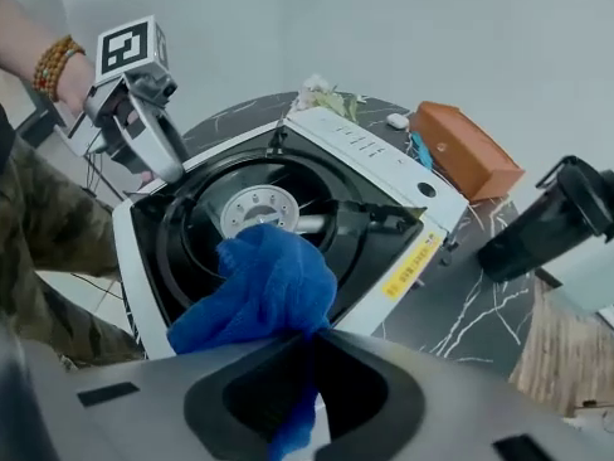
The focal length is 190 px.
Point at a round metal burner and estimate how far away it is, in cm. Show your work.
Position in the image: (257, 212)
Endpoints: (222, 213), (297, 206)
Size in the image = sqrt((297 - 222)^2 + (213 - 206)^2) = 75 px
Actual size: about 6.9 cm
Distance = focal length * actual size / size in the image = 190 * 6.9 / 75 = 17.5 cm
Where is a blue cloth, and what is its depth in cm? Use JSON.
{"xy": [267, 285], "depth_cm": 10.1}
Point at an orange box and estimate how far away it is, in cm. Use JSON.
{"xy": [464, 153], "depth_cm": 28.3}
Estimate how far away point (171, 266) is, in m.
0.133
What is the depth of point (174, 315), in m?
0.114
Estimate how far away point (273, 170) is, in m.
0.197
